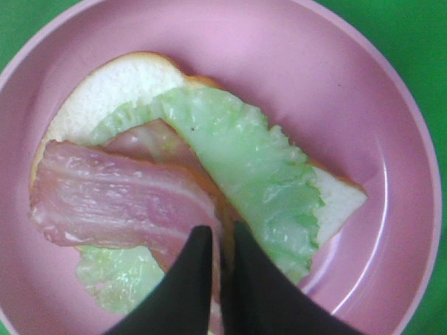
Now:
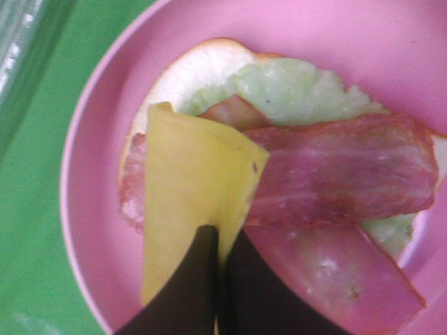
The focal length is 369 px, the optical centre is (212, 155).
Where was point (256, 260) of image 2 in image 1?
on the gripper
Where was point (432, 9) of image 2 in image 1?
[360, 61]
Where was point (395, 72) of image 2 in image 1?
[321, 109]
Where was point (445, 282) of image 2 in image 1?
[334, 307]
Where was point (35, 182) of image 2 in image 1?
out of view
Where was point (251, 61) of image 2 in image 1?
[180, 82]
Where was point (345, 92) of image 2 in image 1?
[267, 130]
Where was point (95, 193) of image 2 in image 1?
[4, 192]
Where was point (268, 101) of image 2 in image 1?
[192, 129]
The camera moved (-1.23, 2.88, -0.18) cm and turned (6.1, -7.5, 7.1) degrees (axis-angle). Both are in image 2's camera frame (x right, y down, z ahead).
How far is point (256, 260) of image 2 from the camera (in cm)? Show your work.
Match in image 1: it moves with the camera, so can't triangulate
Depth by eye: about 9.2 cm
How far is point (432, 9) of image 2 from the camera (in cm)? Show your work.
Match in image 1: (360, 61)
Lens distortion: small
Corrected for the turn = (360, 61) rotated by (-6.1, 7.5, -7.1) degrees = (404, 76)
Shift in y = 76 - 9 = 67 px
Pixels from centre = 76 - 155 = -79 px
Depth = (focal length * move down - pixels from centre * move ahead) / shift = (369 * 2.88 - (-79) * (-0.18)) / 67 = (1062.72 - 14.22) / 67 = 1048.5 / 67 = 15.6 cm
